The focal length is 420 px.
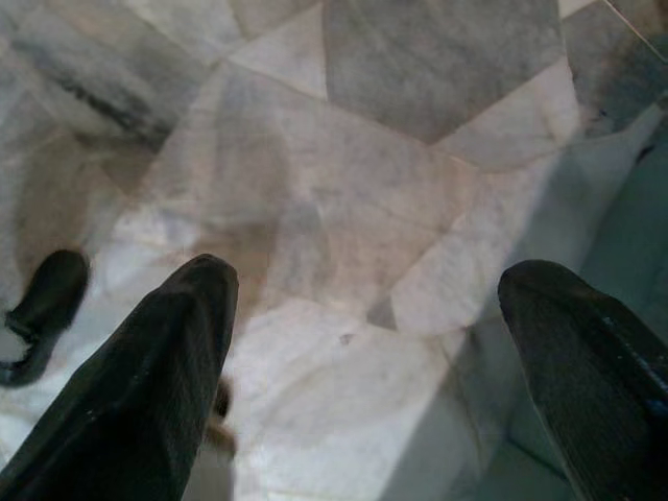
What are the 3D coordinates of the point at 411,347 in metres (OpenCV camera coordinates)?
(0.125, 0.167, 0.702)

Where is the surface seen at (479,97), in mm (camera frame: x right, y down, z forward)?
(263, -270, 778)

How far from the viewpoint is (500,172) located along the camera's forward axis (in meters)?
0.778

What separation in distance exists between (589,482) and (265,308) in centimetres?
60.2

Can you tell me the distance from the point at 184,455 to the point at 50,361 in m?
0.629

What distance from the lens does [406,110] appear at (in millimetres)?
737

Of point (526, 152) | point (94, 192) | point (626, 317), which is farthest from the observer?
point (526, 152)

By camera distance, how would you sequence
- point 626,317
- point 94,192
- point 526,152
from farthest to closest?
point 526,152, point 94,192, point 626,317

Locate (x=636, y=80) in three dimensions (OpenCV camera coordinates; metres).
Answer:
(0.621, -0.341, 0.884)

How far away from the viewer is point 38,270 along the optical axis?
1.907ft

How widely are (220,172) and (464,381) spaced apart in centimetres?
52.6

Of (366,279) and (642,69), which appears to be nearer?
(366,279)

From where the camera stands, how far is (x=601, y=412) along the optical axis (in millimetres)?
67

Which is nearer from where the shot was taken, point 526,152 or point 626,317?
point 626,317

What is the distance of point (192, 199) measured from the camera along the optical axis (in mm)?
640

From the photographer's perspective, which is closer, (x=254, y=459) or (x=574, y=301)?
(x=574, y=301)

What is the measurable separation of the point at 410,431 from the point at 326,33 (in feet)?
2.205

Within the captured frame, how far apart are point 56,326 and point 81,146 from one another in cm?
25.5

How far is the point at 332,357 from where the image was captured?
0.667 meters

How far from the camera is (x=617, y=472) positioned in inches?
2.46

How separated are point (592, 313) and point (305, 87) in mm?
690

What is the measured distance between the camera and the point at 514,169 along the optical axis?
789 mm

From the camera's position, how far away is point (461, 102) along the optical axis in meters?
0.766
